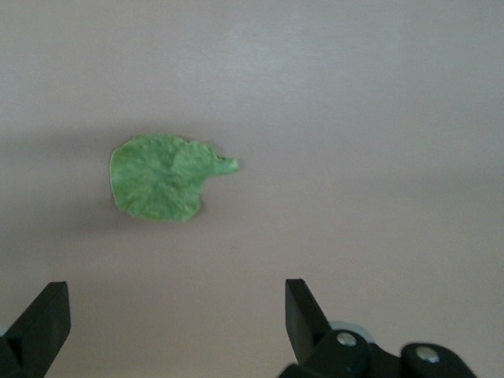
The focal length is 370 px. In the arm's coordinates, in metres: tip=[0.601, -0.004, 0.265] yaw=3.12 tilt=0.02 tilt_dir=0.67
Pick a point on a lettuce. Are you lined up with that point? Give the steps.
Lettuce: pixel (160, 179)
Where the gripper would land: (194, 173)
Offset right in the image ≈ -0.040 m
Offset up in the image ≈ -0.006 m
Image right, in the arm's axes = (cos(yaw), sin(yaw)) = (cos(3.12), sin(3.12)) = (-1.000, 0.022)
Image up, in the arm's axes = (-sin(yaw), cos(yaw)) = (-0.022, -1.000)
Move = offset right × image right + offset up × image up = -0.040 × (-1.000, 0.022) + (-0.006) × (-0.022, -1.000) = (0.040, 0.005) m
Goal = tip + move = (0.601, -0.004) + (0.040, 0.005) = (0.641, 0.001) m
Length of the move = √(0.040² + 0.005²) = 0.040 m
Lined up (within 0.02 m)? 0.040 ≥ 0.02, so no
